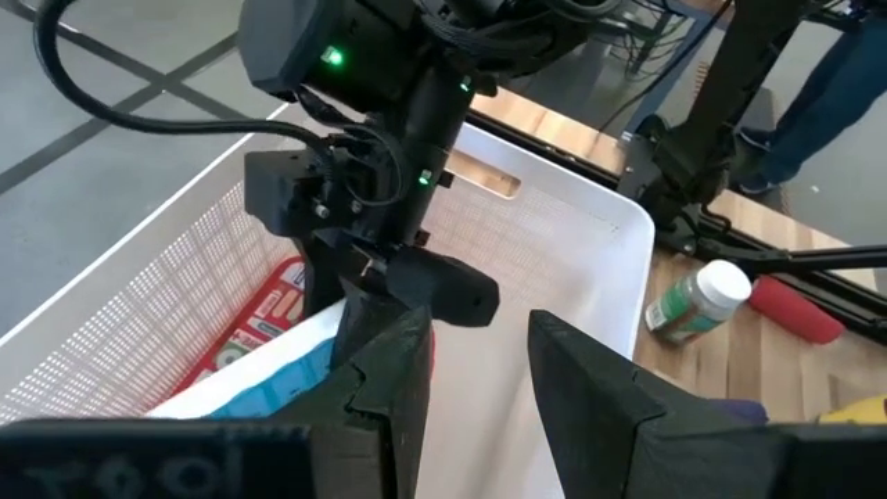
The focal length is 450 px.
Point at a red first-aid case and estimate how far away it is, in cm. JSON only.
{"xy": [269, 313], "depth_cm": 38.2}
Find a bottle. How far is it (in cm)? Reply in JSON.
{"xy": [703, 298], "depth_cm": 48.1}
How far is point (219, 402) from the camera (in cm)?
24.9
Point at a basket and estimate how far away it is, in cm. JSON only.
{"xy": [100, 352], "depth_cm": 26.4}
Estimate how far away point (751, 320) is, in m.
0.597
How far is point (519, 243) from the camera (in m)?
0.415
